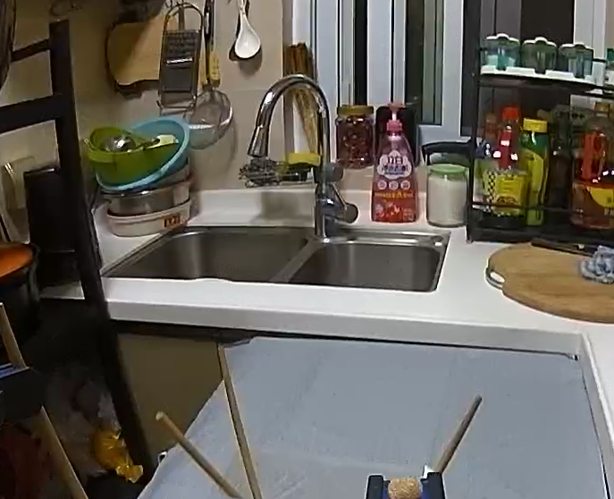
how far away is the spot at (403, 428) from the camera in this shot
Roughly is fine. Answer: roughly 62 cm
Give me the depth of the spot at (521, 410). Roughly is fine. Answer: roughly 62 cm
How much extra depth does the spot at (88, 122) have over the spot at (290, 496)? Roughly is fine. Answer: roughly 106 cm
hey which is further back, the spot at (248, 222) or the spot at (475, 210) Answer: the spot at (248, 222)
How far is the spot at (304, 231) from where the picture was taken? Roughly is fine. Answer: roughly 132 cm
